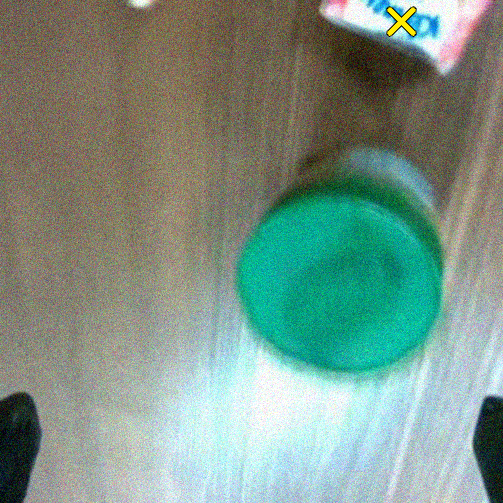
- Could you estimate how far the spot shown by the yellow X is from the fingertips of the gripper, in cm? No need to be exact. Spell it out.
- fourteen centimetres
